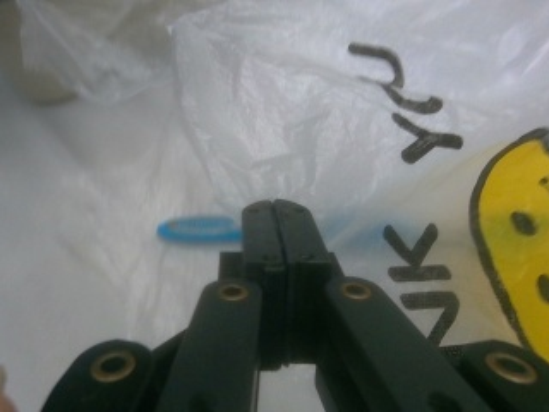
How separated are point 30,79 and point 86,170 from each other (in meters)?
0.074

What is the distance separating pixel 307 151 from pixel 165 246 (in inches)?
3.72

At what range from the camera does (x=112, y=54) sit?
0.241 metres

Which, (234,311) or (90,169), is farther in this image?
(90,169)

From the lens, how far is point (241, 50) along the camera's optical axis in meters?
0.261

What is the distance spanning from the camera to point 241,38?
26.7 centimetres

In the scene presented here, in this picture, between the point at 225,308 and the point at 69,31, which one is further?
the point at 69,31

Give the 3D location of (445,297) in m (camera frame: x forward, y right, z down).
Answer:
(0.171, 0.075, 0.040)

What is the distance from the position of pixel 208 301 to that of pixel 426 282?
0.445 feet

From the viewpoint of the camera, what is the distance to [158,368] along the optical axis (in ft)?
0.185

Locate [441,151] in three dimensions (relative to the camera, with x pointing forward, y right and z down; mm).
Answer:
(212, 90, -29)

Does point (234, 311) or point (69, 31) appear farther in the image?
point (69, 31)

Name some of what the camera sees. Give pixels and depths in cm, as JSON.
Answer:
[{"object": "bag", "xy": [277, 148], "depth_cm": 21.7}]

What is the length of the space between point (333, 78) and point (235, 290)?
8.05 inches

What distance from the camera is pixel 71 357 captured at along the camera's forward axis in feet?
0.514

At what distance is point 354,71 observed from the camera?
0.249 m

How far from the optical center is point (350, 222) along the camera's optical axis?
0.627 feet

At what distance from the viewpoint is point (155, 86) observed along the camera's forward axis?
245mm
